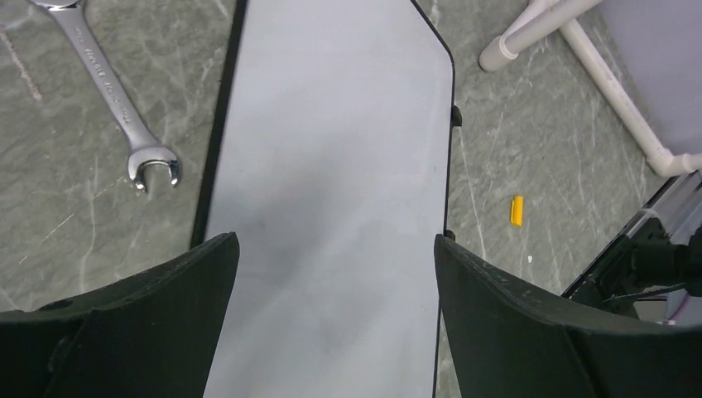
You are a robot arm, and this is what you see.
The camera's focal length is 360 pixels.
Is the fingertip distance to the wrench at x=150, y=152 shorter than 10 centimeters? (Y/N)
N.
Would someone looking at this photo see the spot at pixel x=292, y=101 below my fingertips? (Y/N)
N.
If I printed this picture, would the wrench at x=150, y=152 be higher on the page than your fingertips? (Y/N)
Y.
